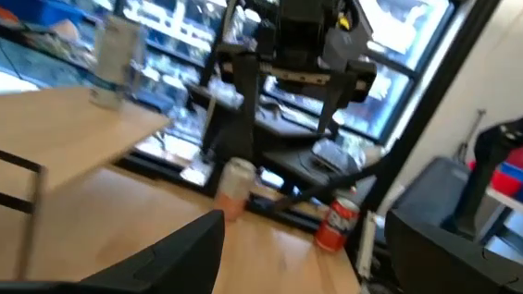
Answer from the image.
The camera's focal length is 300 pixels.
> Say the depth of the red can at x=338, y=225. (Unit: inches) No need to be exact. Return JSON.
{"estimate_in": 26}
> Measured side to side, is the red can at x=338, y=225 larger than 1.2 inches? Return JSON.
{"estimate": true}
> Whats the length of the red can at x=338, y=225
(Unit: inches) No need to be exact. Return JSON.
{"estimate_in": 5}
